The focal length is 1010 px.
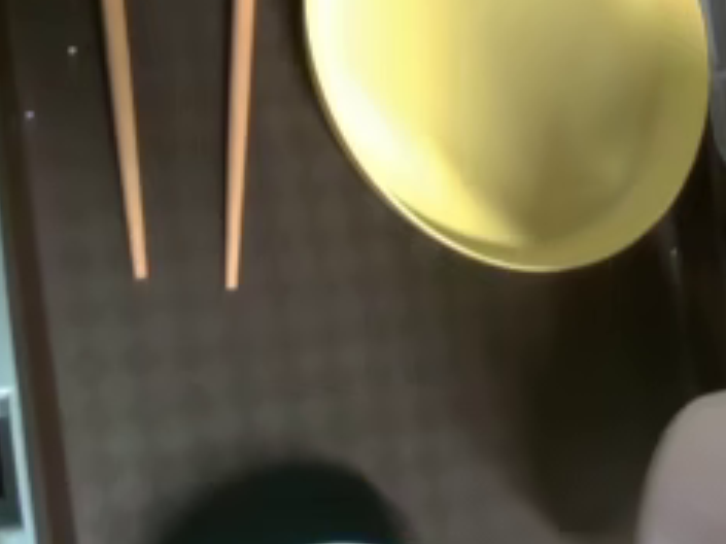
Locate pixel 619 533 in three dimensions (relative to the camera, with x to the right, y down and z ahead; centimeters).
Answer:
(10.4, 10.7, 41.4)

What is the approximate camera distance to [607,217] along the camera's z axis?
42.2 centimetres

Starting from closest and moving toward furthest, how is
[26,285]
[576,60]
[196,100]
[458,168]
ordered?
[26,285] → [196,100] → [458,168] → [576,60]

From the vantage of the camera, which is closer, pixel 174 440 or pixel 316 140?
pixel 174 440

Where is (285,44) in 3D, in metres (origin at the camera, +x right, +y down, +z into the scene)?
(-0.029, -0.082, 0.373)

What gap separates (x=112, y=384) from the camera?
32.6cm

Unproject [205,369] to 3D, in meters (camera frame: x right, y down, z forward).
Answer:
(-0.055, 0.034, 0.342)

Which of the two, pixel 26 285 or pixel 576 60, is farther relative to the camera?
pixel 576 60

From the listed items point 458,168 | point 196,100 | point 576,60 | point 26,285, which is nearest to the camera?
point 26,285

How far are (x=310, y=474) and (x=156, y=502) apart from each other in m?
0.057

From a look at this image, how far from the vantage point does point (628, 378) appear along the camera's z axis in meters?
0.427

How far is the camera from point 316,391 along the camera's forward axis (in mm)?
360

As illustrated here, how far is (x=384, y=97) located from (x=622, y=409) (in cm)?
16.2

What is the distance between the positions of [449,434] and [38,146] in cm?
18.2

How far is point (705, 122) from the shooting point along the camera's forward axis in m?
0.437

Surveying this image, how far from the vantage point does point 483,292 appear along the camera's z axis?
39.9cm

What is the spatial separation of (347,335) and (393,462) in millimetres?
50

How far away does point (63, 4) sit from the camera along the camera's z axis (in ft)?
1.102

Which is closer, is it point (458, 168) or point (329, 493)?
point (329, 493)

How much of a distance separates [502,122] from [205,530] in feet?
0.648

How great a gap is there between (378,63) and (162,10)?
8.4 centimetres

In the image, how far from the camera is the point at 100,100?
0.337m

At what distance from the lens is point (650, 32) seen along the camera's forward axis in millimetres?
445
